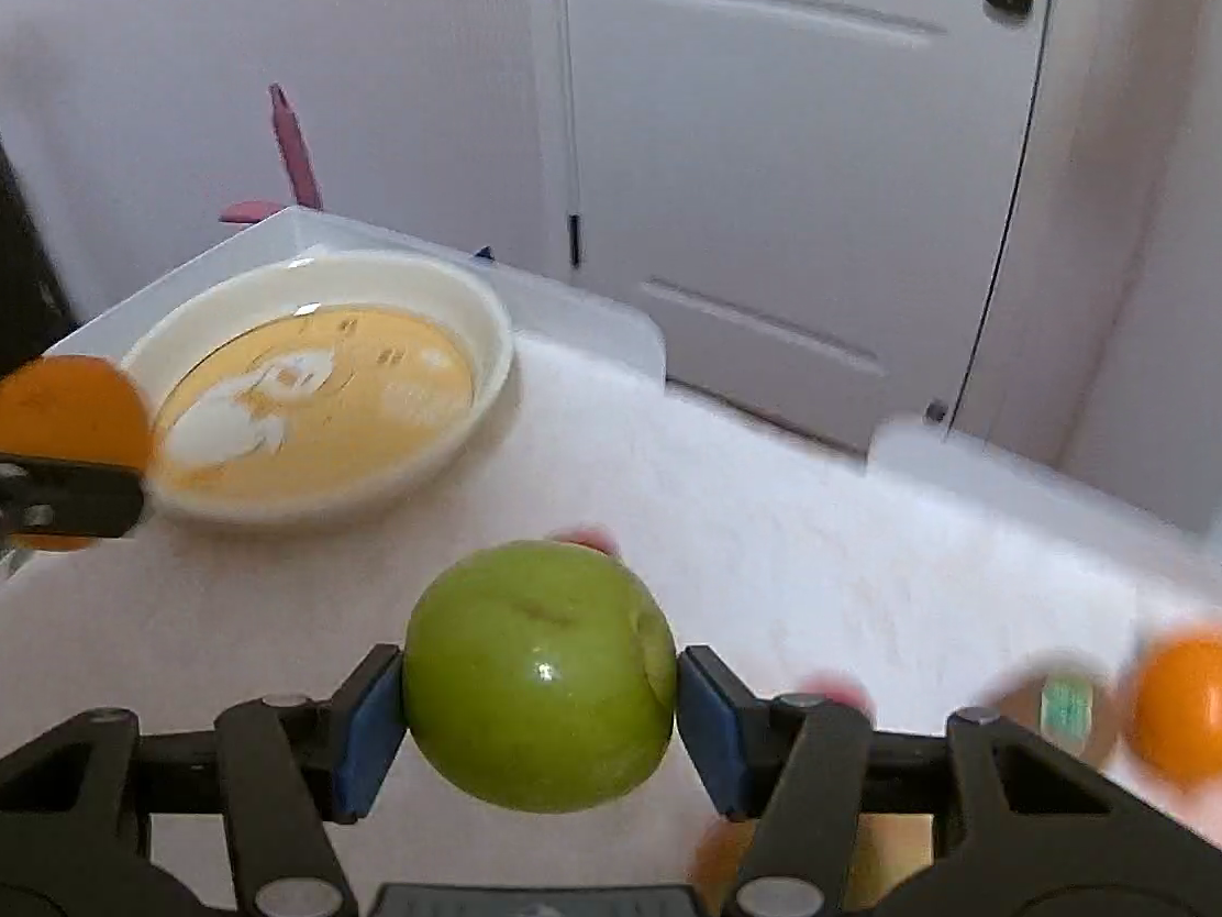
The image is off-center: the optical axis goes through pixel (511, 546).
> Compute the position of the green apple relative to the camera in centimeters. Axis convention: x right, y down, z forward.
(0.1, 2.9, 11.8)
